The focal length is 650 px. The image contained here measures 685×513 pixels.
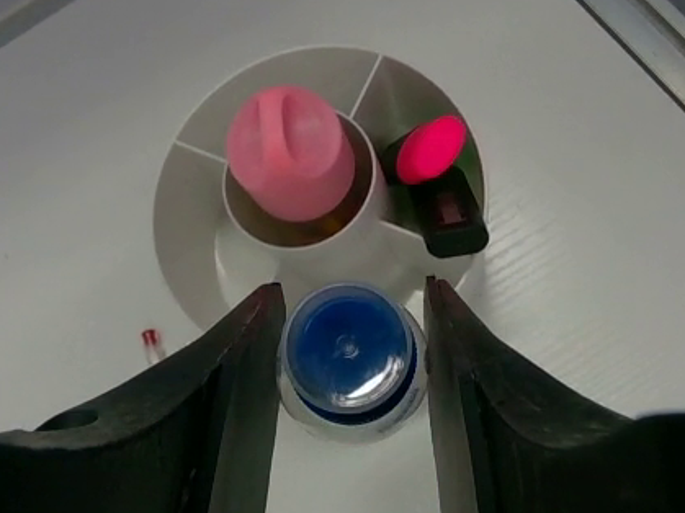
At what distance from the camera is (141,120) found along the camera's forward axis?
415mm

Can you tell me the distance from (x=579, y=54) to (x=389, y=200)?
7.37 inches

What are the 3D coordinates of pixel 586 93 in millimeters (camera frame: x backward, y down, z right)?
(-362, -94, 141)

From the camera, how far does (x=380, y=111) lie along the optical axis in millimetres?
296

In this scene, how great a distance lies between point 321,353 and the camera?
14.5cm

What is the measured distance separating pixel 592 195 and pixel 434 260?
13.2 cm

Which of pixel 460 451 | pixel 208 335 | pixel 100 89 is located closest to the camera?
pixel 460 451

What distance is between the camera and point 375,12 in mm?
403

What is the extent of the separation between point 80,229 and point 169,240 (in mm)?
133

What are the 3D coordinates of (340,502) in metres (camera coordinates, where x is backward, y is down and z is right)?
(-0.333, 0.123, 0.000)

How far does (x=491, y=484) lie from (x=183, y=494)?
3.5 cm

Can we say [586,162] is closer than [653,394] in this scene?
No

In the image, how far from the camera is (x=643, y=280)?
330 mm

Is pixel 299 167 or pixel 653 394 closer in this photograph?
pixel 299 167

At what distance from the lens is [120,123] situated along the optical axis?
41.7 cm

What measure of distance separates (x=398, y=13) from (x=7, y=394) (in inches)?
12.80

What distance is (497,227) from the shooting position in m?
0.352

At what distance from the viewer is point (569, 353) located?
1.078 feet

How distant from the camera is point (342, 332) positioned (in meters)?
0.146

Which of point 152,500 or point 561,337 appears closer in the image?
point 152,500

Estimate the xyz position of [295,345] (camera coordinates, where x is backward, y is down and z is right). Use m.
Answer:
(-0.145, 0.020, -0.010)

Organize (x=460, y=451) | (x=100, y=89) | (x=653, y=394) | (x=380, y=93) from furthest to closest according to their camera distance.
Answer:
(x=100, y=89), (x=653, y=394), (x=380, y=93), (x=460, y=451)

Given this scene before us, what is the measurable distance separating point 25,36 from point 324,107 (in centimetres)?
33.2
